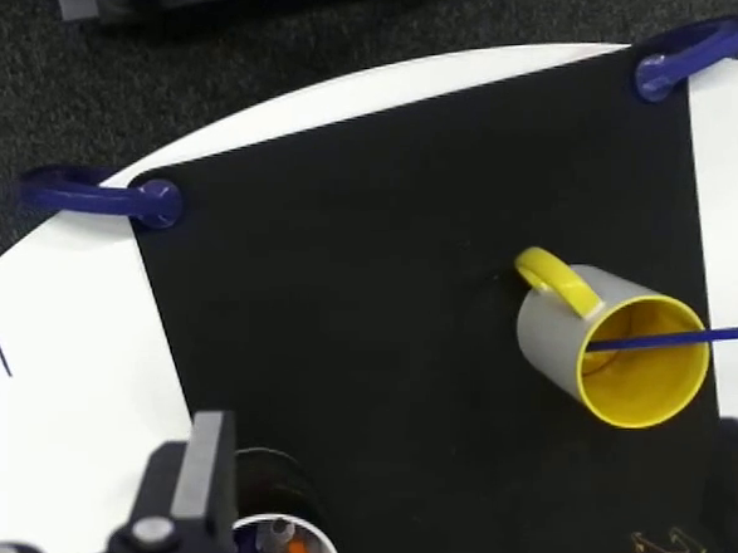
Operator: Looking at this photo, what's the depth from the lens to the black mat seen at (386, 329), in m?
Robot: 0.582
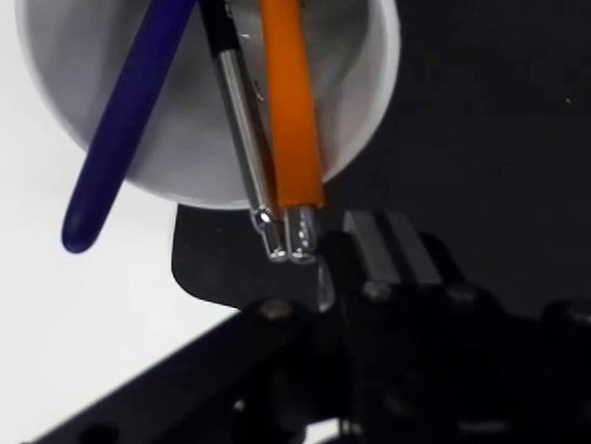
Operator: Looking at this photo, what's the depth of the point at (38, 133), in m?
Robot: 0.299
